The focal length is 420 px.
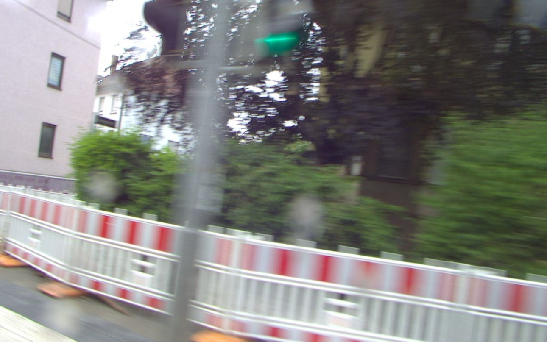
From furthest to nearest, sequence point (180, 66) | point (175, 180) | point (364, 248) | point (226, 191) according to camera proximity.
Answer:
point (175, 180) > point (226, 191) > point (364, 248) > point (180, 66)

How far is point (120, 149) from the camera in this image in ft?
26.1

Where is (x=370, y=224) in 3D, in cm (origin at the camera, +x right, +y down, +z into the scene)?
(118, 64, 531)

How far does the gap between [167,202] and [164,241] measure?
277 centimetres

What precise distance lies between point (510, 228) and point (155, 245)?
12.5ft

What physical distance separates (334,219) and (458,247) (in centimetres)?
142

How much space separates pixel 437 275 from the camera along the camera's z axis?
4071 mm

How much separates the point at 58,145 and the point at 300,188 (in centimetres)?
1728

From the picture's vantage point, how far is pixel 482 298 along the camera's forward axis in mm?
4011

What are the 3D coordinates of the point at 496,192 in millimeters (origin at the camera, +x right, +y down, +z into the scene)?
(2294, 222, 4625)

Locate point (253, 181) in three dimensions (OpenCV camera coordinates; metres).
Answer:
(-0.30, 0.15, 6.06)

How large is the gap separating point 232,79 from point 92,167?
624 centimetres

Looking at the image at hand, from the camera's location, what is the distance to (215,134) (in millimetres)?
2502

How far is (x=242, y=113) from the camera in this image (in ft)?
27.8

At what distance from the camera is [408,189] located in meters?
11.0

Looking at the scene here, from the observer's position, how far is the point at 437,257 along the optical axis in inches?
197

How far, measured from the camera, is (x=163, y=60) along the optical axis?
2649mm

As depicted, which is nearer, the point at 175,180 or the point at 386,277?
the point at 386,277

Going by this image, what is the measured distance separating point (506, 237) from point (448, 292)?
122cm

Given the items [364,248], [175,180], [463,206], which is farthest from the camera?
[175,180]

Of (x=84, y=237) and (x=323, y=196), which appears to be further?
(x=323, y=196)

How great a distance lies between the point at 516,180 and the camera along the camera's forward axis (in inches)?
187

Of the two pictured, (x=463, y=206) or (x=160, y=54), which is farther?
(x=463, y=206)
